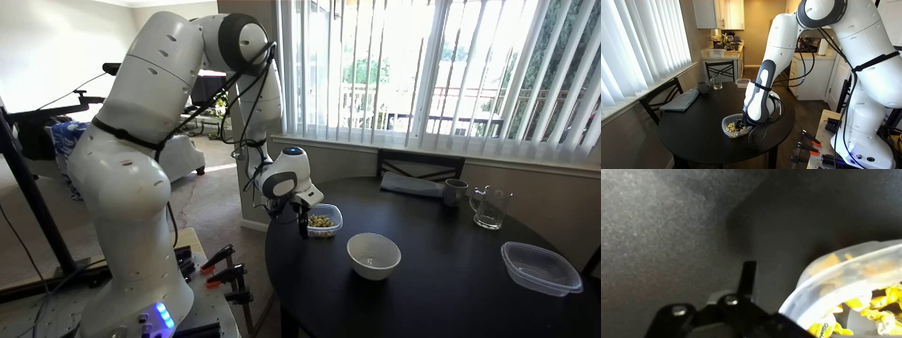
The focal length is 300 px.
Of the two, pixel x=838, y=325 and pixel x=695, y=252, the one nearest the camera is pixel x=695, y=252.
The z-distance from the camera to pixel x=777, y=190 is 154 millimetres.
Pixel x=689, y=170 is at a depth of 147 millimetres.
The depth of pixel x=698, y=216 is 158 millimetres.
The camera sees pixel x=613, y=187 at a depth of 148 millimetres.
